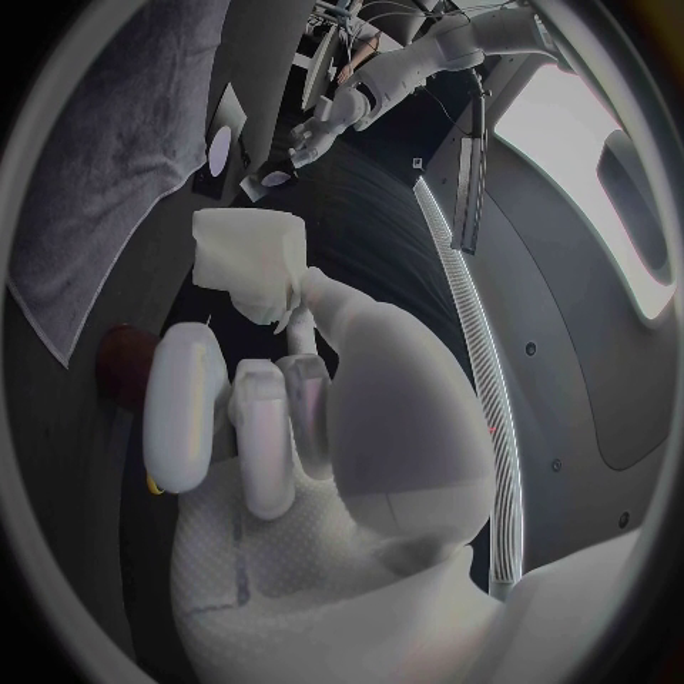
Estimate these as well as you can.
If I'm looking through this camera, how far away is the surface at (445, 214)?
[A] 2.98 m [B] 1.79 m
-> B
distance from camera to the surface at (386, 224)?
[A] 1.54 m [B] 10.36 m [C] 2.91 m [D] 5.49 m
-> A
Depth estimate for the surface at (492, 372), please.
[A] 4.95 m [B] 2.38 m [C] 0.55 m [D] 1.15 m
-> D
